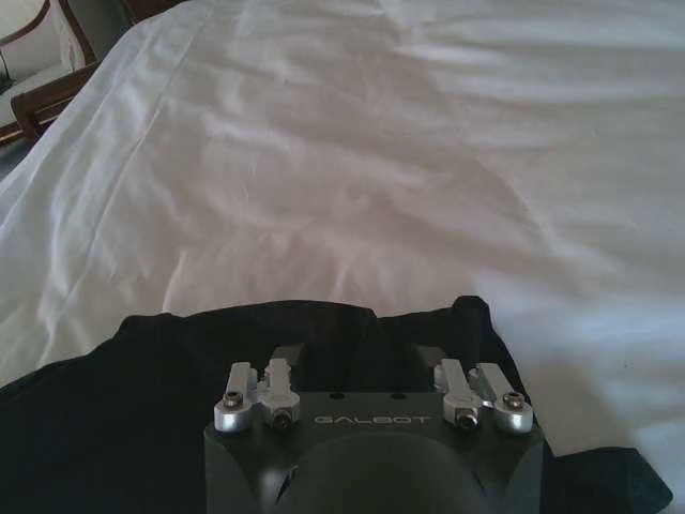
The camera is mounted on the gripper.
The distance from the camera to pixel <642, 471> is 16.6 centimetres.
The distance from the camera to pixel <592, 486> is 16.9 centimetres.
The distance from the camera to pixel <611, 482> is 16.8 centimetres.
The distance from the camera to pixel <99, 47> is 243.9 centimetres.
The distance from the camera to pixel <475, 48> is 45.7 centimetres.
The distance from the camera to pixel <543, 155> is 32.1 centimetres.
